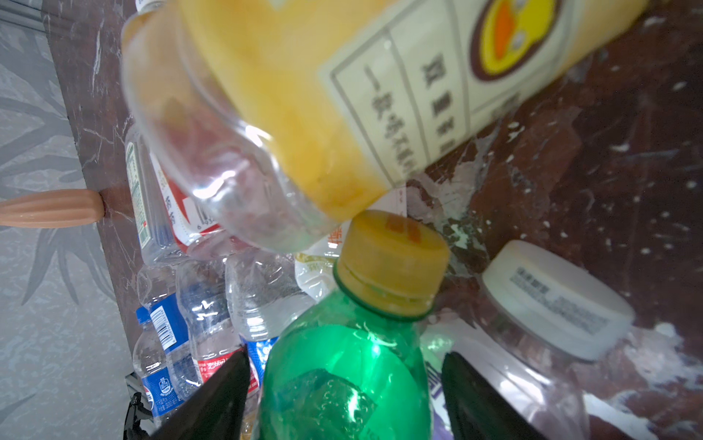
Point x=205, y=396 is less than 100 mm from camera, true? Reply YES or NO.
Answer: YES
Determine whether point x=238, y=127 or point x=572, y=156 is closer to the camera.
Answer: point x=238, y=127
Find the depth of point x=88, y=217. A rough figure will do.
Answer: roughly 425 mm
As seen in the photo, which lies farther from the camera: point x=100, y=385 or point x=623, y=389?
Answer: point x=100, y=385
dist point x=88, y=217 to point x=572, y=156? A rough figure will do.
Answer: roughly 623 mm
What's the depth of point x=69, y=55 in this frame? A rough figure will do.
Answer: roughly 412 mm
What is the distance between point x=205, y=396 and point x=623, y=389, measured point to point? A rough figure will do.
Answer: roughly 159 mm
